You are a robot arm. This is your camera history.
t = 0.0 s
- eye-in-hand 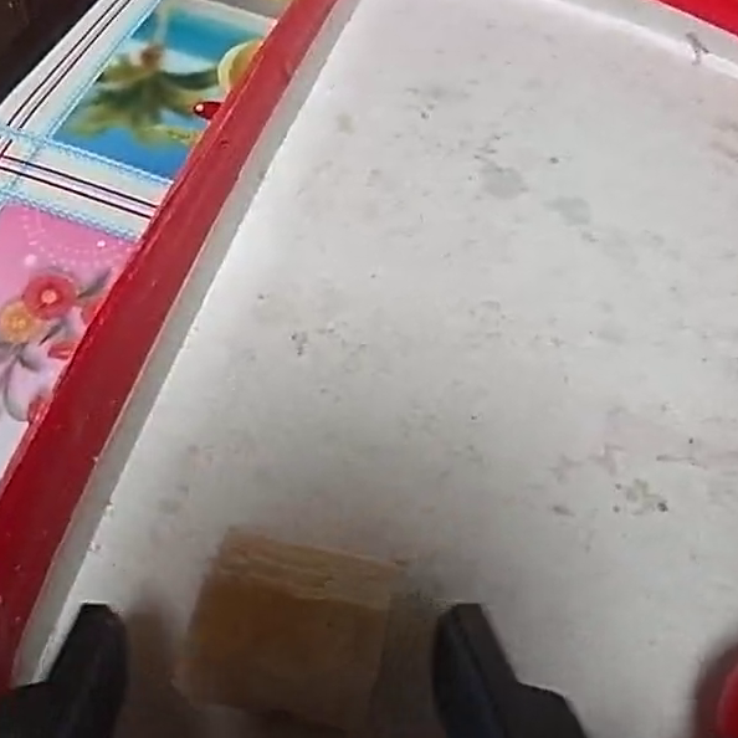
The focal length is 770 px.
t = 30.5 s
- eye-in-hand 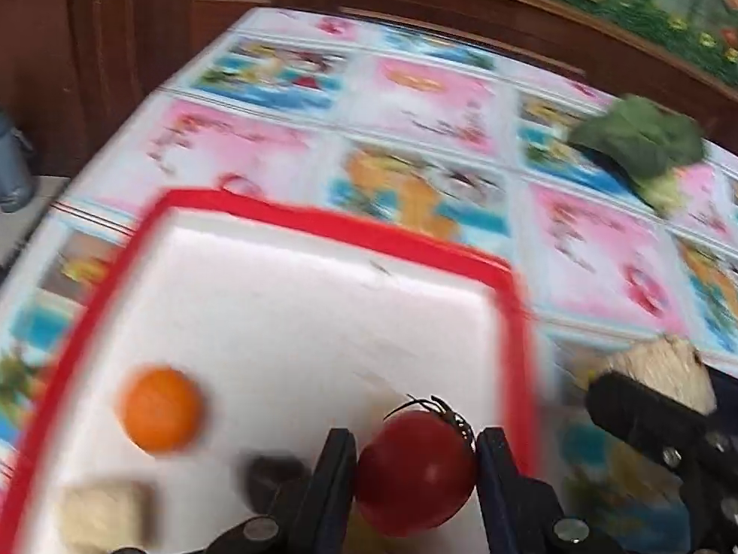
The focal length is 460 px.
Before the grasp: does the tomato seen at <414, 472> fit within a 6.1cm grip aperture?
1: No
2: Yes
2
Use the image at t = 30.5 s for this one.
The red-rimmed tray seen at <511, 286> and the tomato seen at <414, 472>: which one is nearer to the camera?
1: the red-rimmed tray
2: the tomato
2
